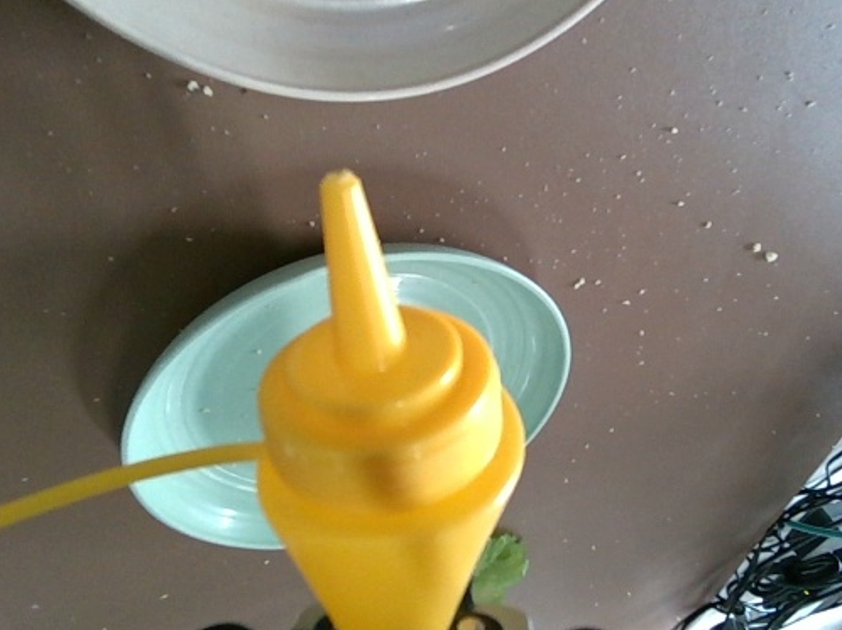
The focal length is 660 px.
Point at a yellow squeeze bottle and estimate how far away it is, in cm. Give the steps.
Pixel: (389, 468)
Edge pixels: (264, 426), (507, 499)
Apparent span = √((507 - 264)² + (499 - 426)²) = 254 px
Actual span ≈ 3.6 cm
Distance = focal length · actual span / apparent span = 660 · 3.6 / 254 = 9.4 cm
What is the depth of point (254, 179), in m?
0.217
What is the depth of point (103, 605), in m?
0.371
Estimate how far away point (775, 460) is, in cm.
62.1
